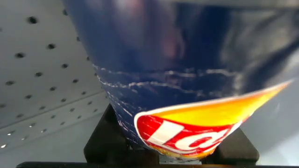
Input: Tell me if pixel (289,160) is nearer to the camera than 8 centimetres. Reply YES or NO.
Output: NO.
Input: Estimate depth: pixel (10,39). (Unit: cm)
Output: 11.0 centimetres.
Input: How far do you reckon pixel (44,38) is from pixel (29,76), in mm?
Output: 44 millimetres.
